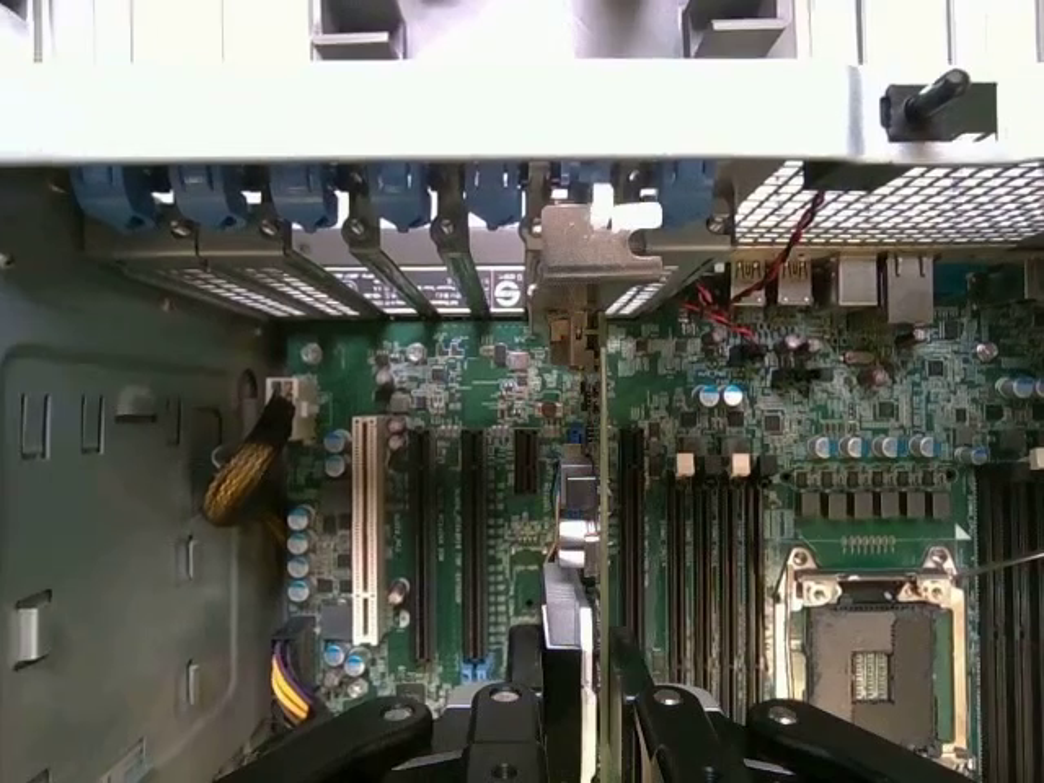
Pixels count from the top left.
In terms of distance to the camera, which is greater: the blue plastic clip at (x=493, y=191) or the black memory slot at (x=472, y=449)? The black memory slot
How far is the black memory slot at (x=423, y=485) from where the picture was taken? 9.9 inches
